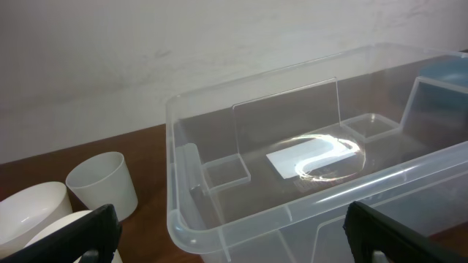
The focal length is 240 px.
The gripper lines up with the white bowl near (38, 205) by moving to the left.
Best lateral move for the gripper to line up with the white plastic cup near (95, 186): left.
